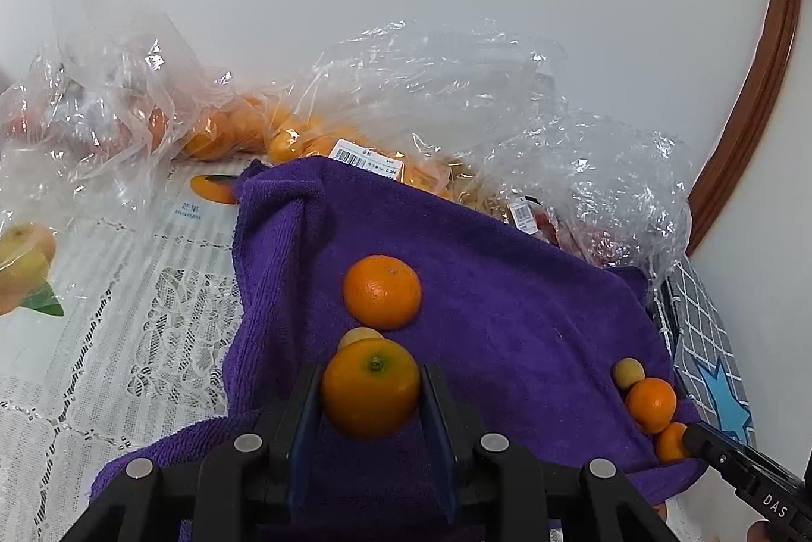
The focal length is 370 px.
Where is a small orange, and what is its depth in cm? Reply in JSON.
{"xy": [380, 287], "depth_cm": 17.7}
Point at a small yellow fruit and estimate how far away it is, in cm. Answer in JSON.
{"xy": [628, 371], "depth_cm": 22.3}
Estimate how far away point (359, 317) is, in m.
0.18
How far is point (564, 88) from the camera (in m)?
0.36
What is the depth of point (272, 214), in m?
0.18
